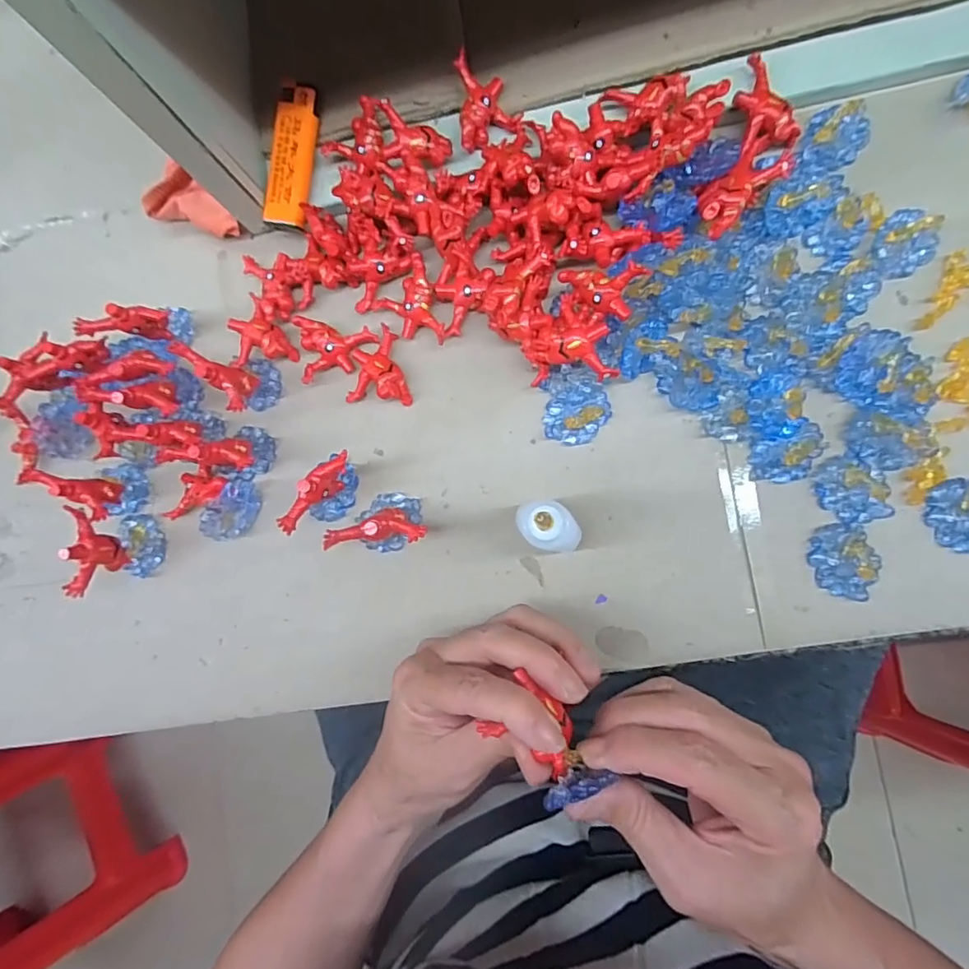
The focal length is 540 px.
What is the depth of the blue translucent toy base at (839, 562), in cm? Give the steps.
Endpoints: (845, 524), (845, 599)
True size ≈ 3.8 cm
Size in pixels = 599 − 524 = 75 px
Depth = focal length × true size / size in pixels = 540 × 3.8 / 75 = 27.4 cm
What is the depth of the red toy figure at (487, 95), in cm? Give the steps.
Endpoints: (454, 62), (489, 139)
True size ≈ 4.7 cm
Size in pixels = √((489 − 454)² + (139 − 62)²) = 85 px
Depth = focal length × true size / size in pixels = 540 × 4.7 / 85 = 29.9 cm
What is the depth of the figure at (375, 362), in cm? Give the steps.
Endpoints: (383, 325), (383, 399)
True size ≈ 4.4 cm
Size in pixels = 399 − 325 = 74 px
Depth = focal length × true size / size in pixels = 540 × 4.4 / 74 = 32.1 cm
